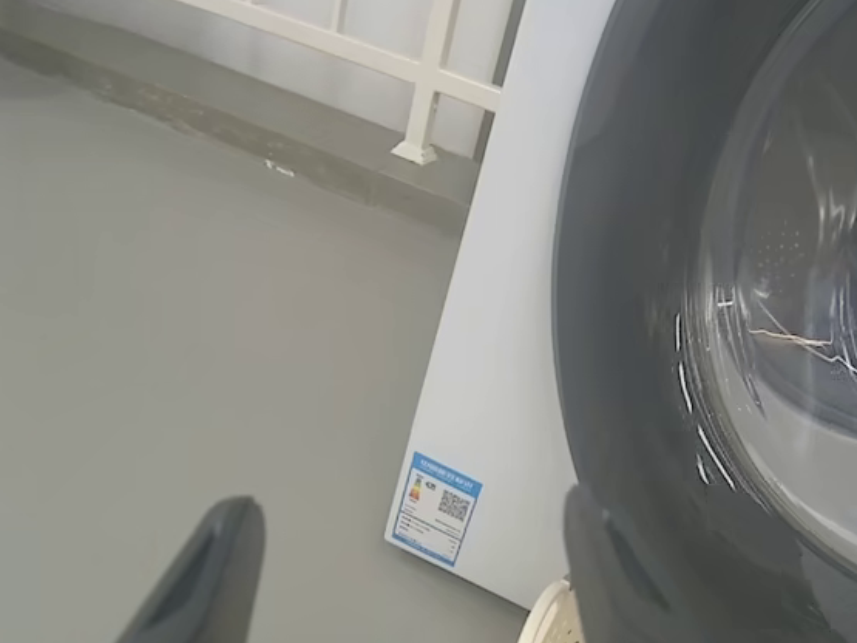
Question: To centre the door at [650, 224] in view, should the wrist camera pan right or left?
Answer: right

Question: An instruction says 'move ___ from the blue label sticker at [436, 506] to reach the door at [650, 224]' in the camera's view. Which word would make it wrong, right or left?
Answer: left

